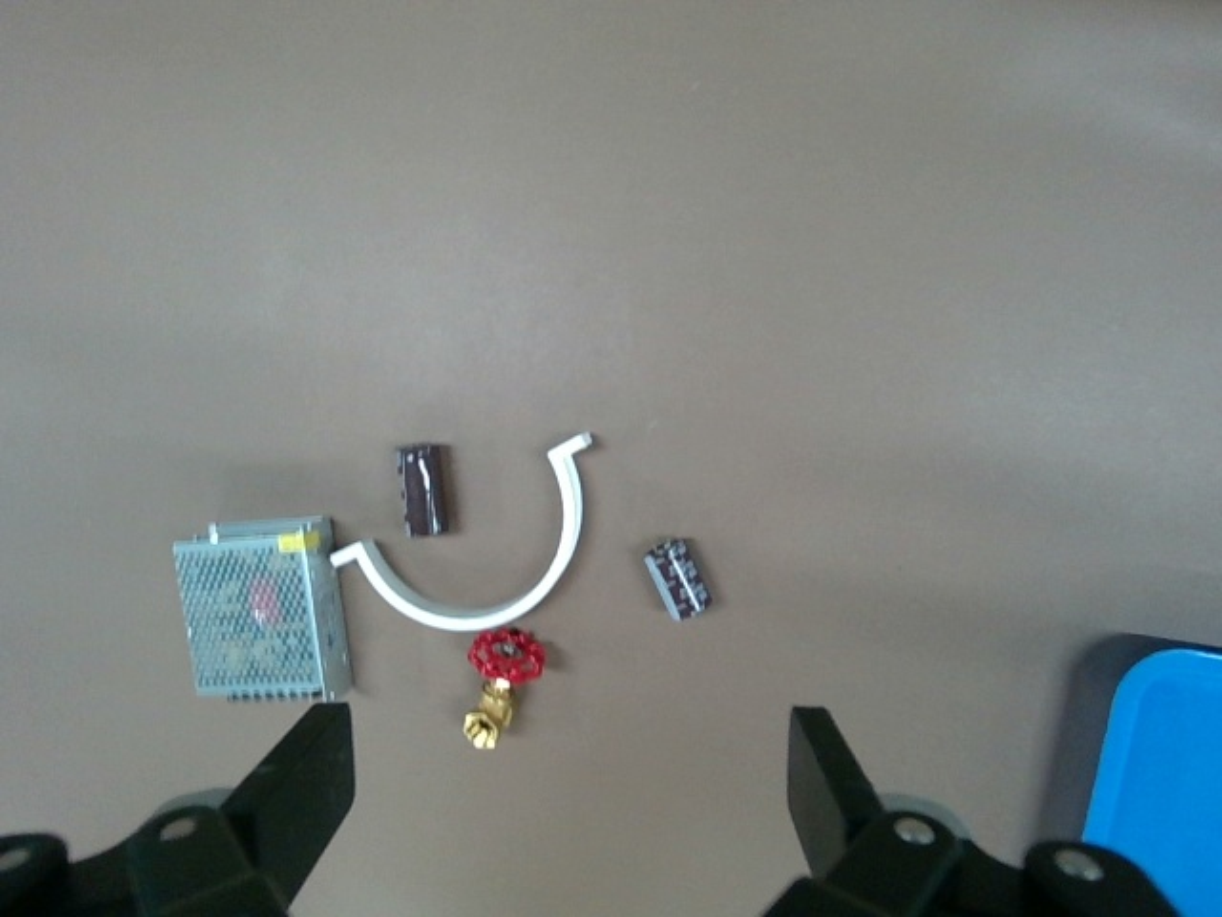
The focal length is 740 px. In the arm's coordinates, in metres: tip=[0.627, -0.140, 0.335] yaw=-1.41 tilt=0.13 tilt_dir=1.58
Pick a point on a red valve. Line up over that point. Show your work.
Red valve: at (506, 654)
Where the gripper would land: (665, 523)
Error right in the picture: about -0.105 m
Error up in the picture: about -0.083 m
Picture right, in the arm's axes = (cos(yaw), sin(yaw)) = (cos(-1.41), sin(-1.41)) = (0.160, -0.987)
Picture up, in the arm's axes = (-sin(yaw), cos(yaw)) = (0.987, 0.160)
Move = error right * picture right + error up * picture up = -0.105 * (0.160, -0.987) + (-0.083) * (0.987, 0.160) = (-0.099, 0.090) m
Goal = tip + move = (0.627, -0.140) + (-0.099, 0.090) = (0.528, -0.050) m
Length of the move = sqrt((-0.099)^2 + 0.090^2) = 0.134 m
Lined up to begin with (within 0.02 m)? 0.134 >= 0.02, so no
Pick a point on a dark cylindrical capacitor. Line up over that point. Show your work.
Dark cylindrical capacitor: at (426, 516)
Where the gripper would land: (665, 523)
Error right in the picture: about -0.159 m
Error up in the picture: about 0.008 m
Picture right, in the arm's axes = (cos(yaw), sin(yaw)) = (cos(-1.41), sin(-1.41)) = (0.160, -0.987)
Picture up, in the arm's axes = (-sin(yaw), cos(yaw)) = (0.987, 0.160)
Move = error right * picture right + error up * picture up = -0.159 * (0.160, -0.987) + 0.008 * (0.987, 0.160) = (-0.018, 0.158) m
Goal = tip + move = (0.627, -0.140) + (-0.018, 0.158) = (0.609, 0.018) m
Length of the move = sqrt((-0.018)^2 + 0.158^2) = 0.159 m
Lined up to begin with (within 0.02 m)? 0.159 >= 0.02, so no
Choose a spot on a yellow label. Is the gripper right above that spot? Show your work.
Yellow label: at (294, 543)
Where the gripper would land: (665, 523)
Error right in the picture: about -0.247 m
Error up in the picture: about -0.009 m
Picture right, in the arm's axes = (cos(yaw), sin(yaw)) = (cos(-1.41), sin(-1.41)) = (0.160, -0.987)
Picture up, in the arm's axes = (-sin(yaw), cos(yaw)) = (0.987, 0.160)
Move = error right * picture right + error up * picture up = -0.247 * (0.160, -0.987) + (-0.009) * (0.987, 0.160) = (-0.048, 0.242) m
Goal = tip + move = (0.627, -0.140) + (-0.048, 0.242) = (0.579, 0.102) m
Length of the move = sqrt((-0.048)^2 + 0.242^2) = 0.247 m
Lined up (within 0.02 m)? 0.247 >= 0.02, so no
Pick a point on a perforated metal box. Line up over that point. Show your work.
Perforated metal box: at (256, 581)
Where the gripper would land: (665, 523)
Error right in the picture: about -0.277 m
Error up in the picture: about -0.036 m
Picture right, in the arm's axes = (cos(yaw), sin(yaw)) = (cos(-1.41), sin(-1.41)) = (0.160, -0.987)
Picture up, in the arm's axes = (-sin(yaw), cos(yaw)) = (0.987, 0.160)
Move = error right * picture right + error up * picture up = -0.277 * (0.160, -0.987) + (-0.036) * (0.987, 0.160) = (-0.080, 0.268) m
Goal = tip + move = (0.627, -0.140) + (-0.080, 0.268) = (0.547, 0.128) m
Length of the move = sqrt((-0.080)^2 + 0.268^2) = 0.280 m
Lined up to begin with (within 0.02 m)? 0.280 >= 0.02, so no
